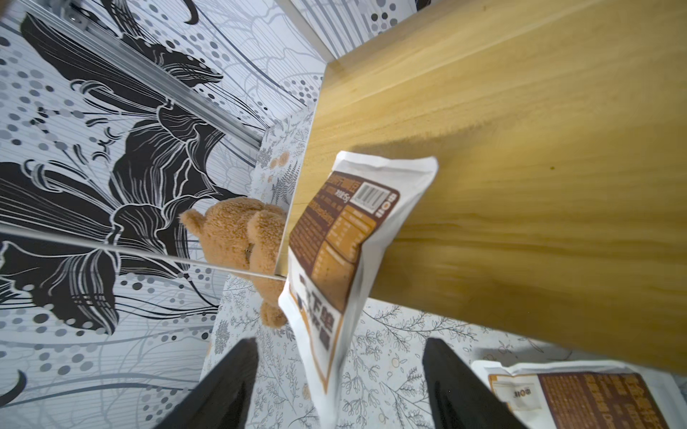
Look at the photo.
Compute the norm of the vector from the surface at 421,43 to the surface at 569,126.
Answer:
Straight line: 111 mm.
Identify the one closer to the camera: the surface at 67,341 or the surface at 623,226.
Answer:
Pretty sure it's the surface at 623,226.
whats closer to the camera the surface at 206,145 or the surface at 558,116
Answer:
I'd say the surface at 558,116.
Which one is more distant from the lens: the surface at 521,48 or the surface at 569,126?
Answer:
The more distant is the surface at 521,48.
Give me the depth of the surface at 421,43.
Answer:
Depth: 170 mm.
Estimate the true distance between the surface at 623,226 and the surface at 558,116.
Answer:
Around 49 mm, point to point.
